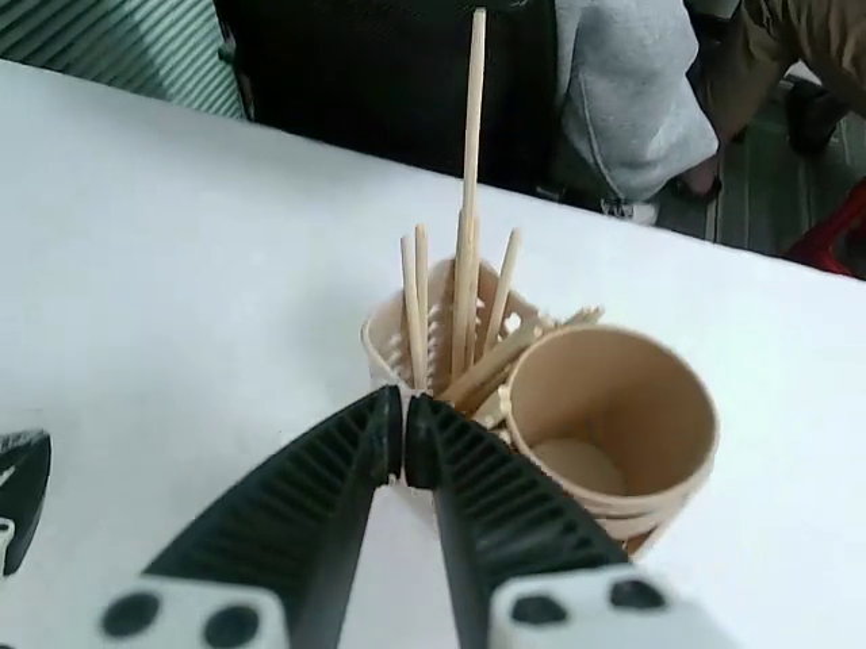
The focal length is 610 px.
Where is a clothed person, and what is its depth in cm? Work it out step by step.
Location: (629, 80)
Edge pixels: (562, 108), (689, 82)
Span in pixels = √((689 − 562)² + (108 − 82)²) = 130 px
Physical span ≈ 10.8 cm
Distance from the camera = focal length × physical span ÷ span in pixels = 610 × 10.8 ÷ 130 = 50.7 cm
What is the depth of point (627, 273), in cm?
49.4
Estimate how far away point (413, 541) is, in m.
0.372
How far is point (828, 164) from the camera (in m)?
1.648
